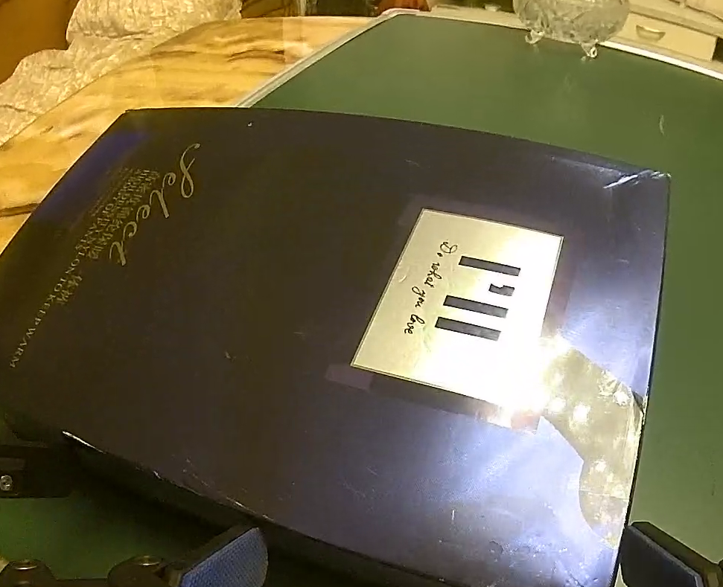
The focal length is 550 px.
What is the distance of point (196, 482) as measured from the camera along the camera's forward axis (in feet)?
0.438

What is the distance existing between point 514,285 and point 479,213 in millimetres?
30

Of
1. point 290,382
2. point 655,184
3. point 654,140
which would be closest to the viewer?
point 290,382

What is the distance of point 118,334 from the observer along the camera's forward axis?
166mm

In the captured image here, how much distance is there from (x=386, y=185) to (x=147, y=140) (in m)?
0.118

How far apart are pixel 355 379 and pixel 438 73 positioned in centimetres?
50.8

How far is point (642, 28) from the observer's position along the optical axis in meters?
1.618

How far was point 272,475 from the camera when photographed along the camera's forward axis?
132 millimetres

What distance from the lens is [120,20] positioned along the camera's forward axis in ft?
4.313

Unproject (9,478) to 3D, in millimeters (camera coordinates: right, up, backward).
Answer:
(-108, -49, -136)

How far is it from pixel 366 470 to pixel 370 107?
0.430 m

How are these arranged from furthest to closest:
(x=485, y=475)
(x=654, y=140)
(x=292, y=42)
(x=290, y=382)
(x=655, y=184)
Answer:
1. (x=292, y=42)
2. (x=654, y=140)
3. (x=655, y=184)
4. (x=290, y=382)
5. (x=485, y=475)

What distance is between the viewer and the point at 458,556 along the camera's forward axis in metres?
0.113

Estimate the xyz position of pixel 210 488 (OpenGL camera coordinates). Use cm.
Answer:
(-4.0, -4.8, -13.2)

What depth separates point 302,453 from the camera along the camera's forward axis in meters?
0.134

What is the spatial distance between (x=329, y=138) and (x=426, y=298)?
0.271ft

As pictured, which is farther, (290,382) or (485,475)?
(290,382)

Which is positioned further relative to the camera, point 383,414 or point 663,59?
point 663,59

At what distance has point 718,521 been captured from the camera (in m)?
0.187

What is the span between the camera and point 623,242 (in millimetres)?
156

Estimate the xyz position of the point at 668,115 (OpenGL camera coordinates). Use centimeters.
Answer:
(31.0, 20.2, -50.3)

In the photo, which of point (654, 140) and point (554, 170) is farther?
point (654, 140)

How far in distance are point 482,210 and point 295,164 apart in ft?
0.229
